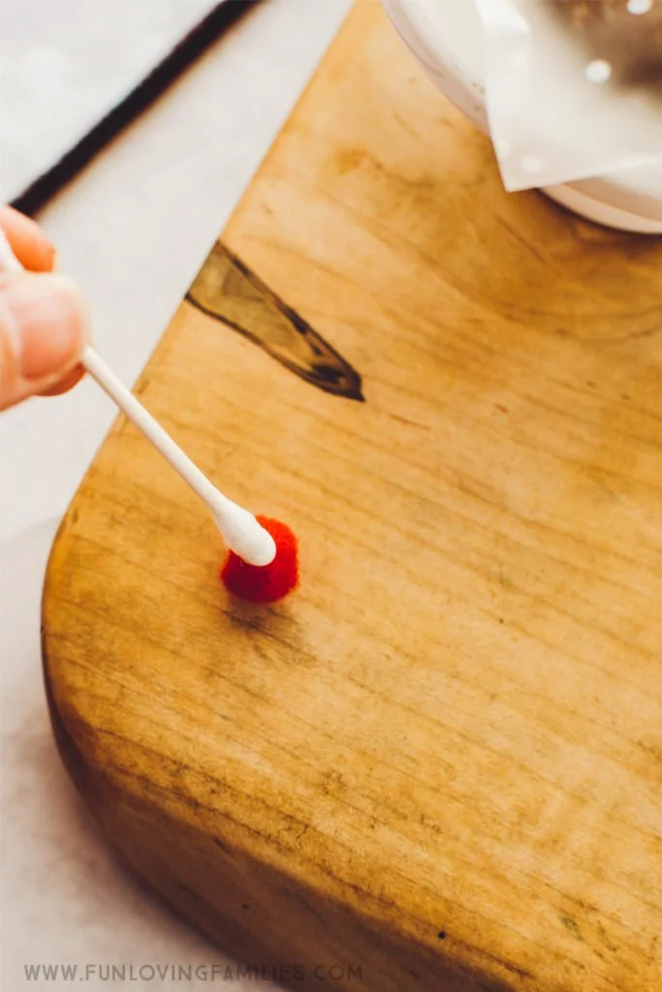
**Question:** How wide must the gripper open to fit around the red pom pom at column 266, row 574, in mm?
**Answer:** 12 mm

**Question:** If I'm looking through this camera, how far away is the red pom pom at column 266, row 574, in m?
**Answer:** 0.198 m

